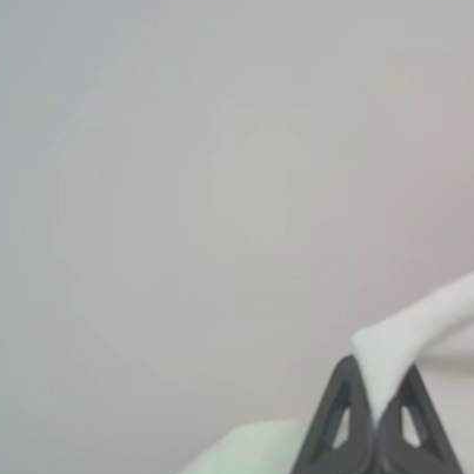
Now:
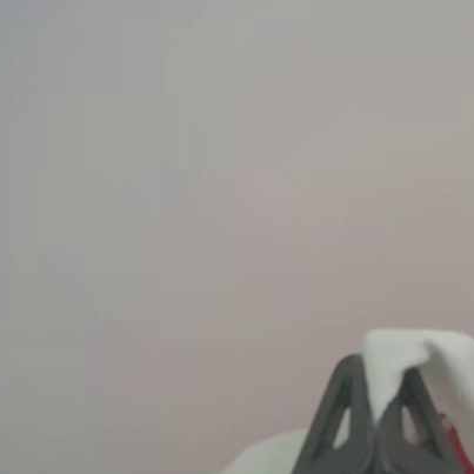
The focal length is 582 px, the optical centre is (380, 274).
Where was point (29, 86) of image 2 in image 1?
[221, 133]
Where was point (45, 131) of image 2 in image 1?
[242, 181]
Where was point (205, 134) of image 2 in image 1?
[420, 158]
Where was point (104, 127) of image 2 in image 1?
[305, 168]
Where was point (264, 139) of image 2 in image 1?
out of view
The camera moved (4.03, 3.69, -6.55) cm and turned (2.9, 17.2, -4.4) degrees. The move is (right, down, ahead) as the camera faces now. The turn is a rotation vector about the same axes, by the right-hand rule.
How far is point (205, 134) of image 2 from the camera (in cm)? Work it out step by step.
Match in image 1: (420, 158)
Lens distortion: small
With the camera's turn undone = (420, 158) rotated by (-2.9, -17.2, 4.4) degrees = (251, 183)
Shift in y = 183 - 134 = 49 px
Pixels from centre = 183 - 274 = -91 px
Depth = (focal length * move down - pixels from centre * move ahead) / shift = (582 * 3.69 - (-91) * (-6.55)) / 49 = (2147.58 - 596.05) / 49 = 1551.53 / 49 = 31.7 cm
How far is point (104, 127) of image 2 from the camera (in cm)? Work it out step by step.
Match in image 1: (305, 168)
Lens distortion: small
With the camera's turn undone = (305, 168) rotated by (-2.9, -17.2, 4.4) degrees = (124, 178)
Shift in y = 178 - 127 = 51 px
Pixels from centre = 178 - 274 = -96 px
Depth = (focal length * move down - pixels from centre * move ahead) / shift = (582 * 3.69 - (-96) * (-6.55)) / 51 = (2147.58 - 628.8) / 51 = 1518.78 / 51 = 29.8 cm
